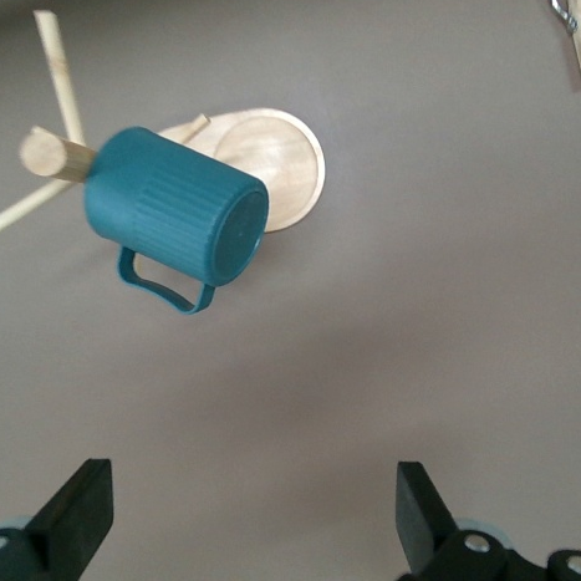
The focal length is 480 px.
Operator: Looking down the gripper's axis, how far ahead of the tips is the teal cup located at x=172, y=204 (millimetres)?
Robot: 143 mm.
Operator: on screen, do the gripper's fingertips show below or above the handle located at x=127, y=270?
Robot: Below.
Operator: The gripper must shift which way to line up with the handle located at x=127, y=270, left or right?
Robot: Left.
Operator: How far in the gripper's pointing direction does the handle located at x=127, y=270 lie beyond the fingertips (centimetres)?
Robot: 25.0 cm.
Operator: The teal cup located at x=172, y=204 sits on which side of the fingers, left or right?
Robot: Left.
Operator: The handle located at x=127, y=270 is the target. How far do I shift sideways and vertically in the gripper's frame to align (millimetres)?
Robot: Left by 126 mm; up by 55 mm.
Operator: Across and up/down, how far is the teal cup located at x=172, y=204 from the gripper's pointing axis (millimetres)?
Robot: Left by 61 mm; up by 101 mm.
